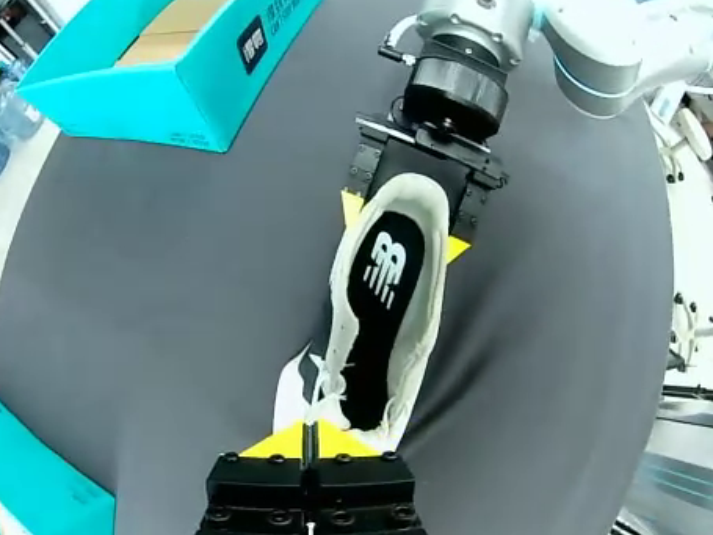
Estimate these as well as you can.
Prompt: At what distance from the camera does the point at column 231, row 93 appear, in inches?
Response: 11.4 in.

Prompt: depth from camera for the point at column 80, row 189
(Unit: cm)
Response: 31.2 cm.

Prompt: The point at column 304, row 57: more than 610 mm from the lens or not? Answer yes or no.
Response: No.

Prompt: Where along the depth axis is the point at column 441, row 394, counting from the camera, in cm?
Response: 28.6 cm.

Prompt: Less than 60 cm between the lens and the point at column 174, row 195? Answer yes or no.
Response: Yes.

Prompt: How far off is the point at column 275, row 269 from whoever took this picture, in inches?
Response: 12.0 in.

